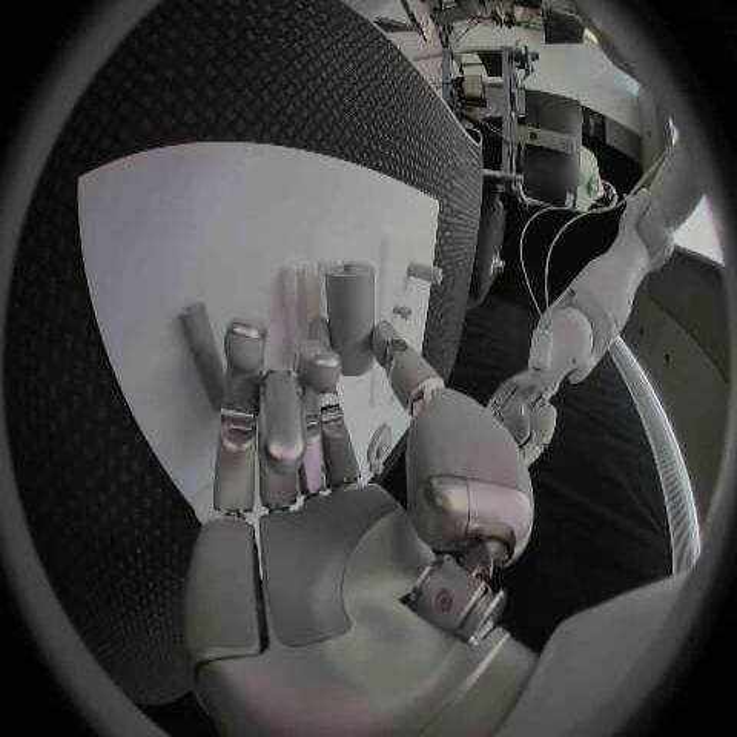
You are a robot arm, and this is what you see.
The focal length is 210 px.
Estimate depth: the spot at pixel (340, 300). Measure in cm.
13.8 centimeters

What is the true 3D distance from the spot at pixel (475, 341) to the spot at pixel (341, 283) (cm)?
169.8 centimeters

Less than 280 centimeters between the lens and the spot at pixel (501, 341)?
Yep

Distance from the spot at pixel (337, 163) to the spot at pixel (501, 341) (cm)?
182.7 centimeters

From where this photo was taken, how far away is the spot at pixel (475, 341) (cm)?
154.6 centimeters

